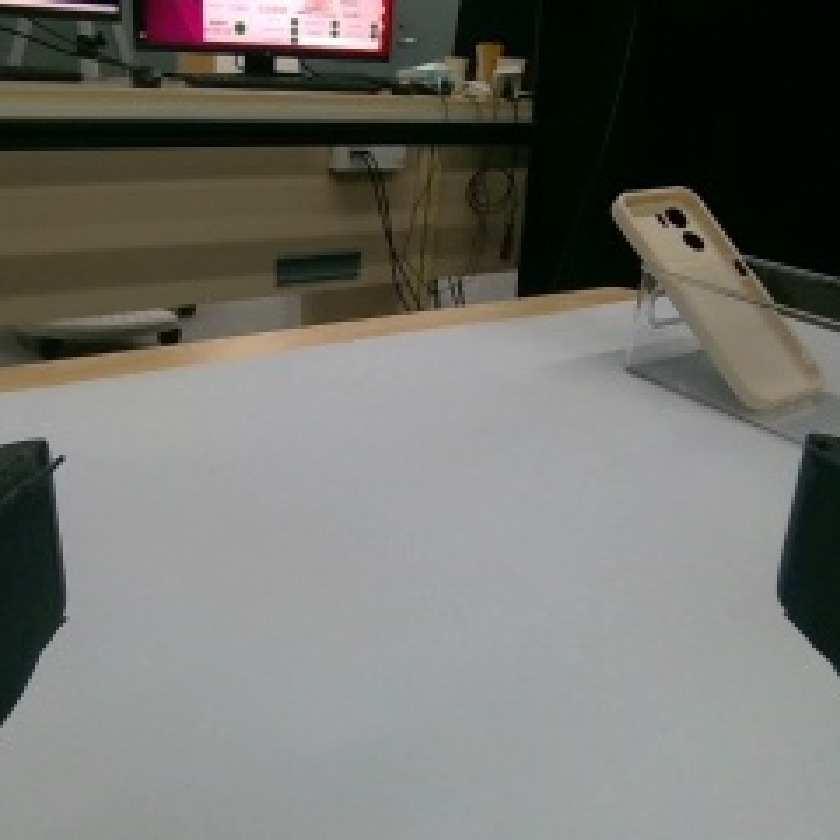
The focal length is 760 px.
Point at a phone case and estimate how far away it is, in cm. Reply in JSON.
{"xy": [757, 358], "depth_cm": 45.4}
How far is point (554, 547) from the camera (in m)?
0.317
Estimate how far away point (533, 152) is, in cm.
166.0
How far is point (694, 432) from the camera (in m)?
0.429
